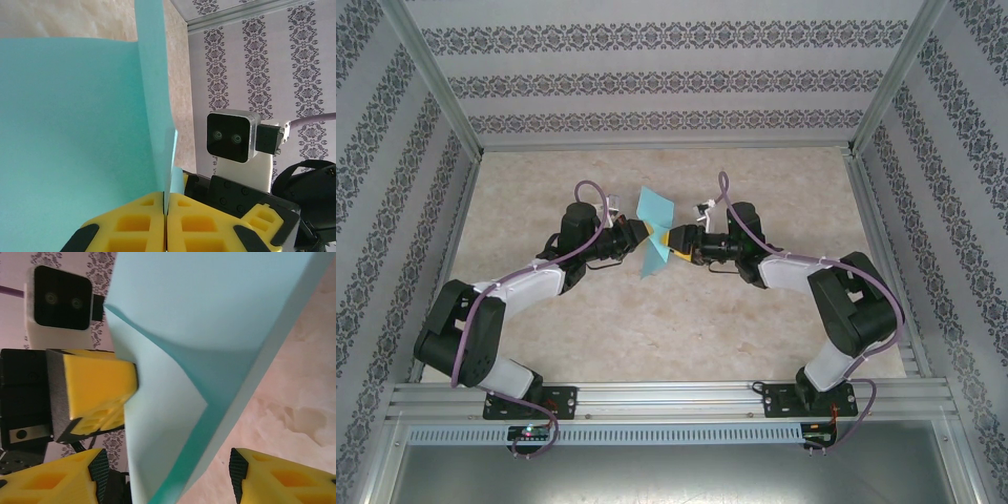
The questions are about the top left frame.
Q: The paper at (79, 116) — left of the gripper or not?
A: yep
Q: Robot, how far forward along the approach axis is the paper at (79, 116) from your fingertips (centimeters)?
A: 9.0 cm
